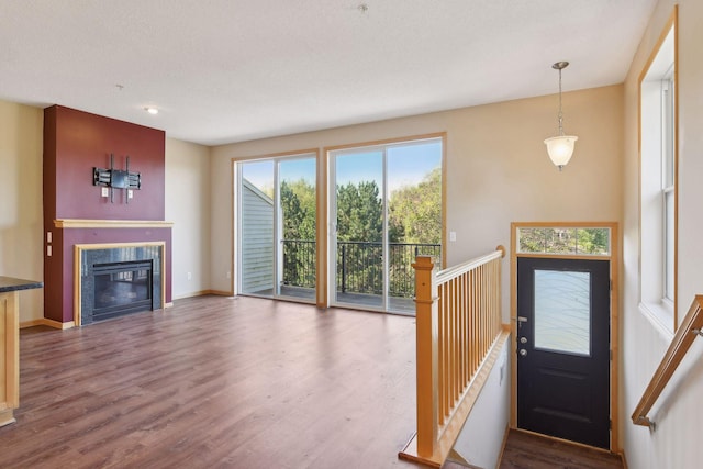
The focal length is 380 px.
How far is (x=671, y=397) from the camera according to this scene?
79.9 inches

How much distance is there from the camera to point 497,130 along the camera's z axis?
4559mm

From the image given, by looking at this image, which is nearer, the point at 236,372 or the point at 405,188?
the point at 236,372

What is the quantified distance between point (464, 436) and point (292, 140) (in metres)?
4.97

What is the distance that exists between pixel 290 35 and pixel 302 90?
3.96ft

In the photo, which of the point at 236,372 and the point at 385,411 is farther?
the point at 236,372

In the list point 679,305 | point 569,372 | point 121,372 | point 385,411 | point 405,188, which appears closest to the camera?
point 679,305

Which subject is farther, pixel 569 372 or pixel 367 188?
pixel 367 188

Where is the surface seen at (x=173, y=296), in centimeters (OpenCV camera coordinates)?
(-302, 104, 642)

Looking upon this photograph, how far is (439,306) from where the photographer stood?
2271 mm

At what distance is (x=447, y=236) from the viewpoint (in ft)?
16.0

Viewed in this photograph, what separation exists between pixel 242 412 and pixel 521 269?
10.9ft

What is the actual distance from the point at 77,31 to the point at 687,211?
4.19 meters

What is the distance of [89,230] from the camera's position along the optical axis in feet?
15.9

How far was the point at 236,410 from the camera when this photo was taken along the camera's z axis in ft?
8.37

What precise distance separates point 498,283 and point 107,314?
16.3ft

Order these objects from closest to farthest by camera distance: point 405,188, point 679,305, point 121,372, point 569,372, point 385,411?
point 679,305 < point 385,411 < point 121,372 < point 569,372 < point 405,188

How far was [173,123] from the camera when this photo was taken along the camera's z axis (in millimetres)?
5469

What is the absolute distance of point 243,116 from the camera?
5168mm

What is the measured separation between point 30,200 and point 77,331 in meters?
1.75

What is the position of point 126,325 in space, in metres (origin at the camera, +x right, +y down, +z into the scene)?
(-2.80, 1.14, 4.74)

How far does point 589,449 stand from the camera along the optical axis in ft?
12.7

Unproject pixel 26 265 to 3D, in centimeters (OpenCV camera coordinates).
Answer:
(-402, 38, 470)
